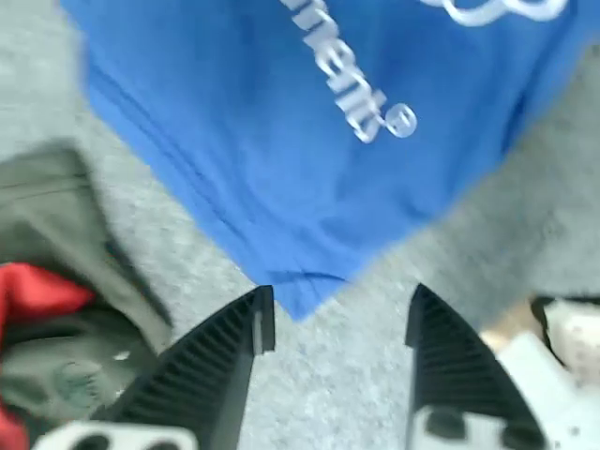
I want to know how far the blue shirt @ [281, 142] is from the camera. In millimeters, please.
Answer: 199 mm
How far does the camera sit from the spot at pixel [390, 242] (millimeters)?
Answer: 213 mm
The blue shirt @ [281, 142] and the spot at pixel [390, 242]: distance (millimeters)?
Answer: 74 mm
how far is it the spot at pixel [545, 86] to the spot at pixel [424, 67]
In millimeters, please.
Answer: 54 mm
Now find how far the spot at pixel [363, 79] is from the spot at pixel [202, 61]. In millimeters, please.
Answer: 72 mm
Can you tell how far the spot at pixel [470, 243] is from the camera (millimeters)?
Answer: 212 mm
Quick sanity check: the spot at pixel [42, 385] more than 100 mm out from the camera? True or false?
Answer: True
